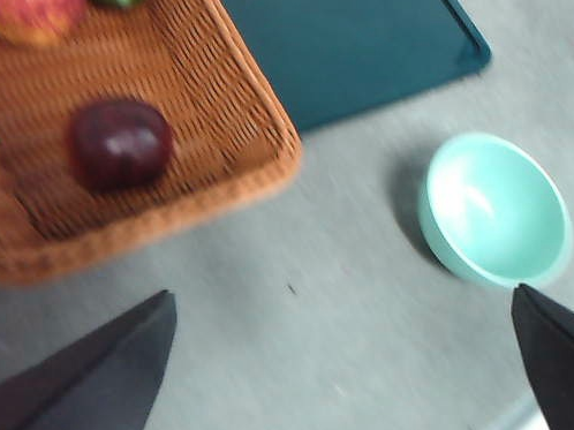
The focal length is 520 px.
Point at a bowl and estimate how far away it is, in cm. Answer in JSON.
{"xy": [495, 221], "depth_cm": 44.8}
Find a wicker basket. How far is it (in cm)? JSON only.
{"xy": [172, 53], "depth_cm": 40.5}
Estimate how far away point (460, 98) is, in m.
0.51
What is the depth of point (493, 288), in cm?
42.6
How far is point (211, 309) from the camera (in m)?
0.34
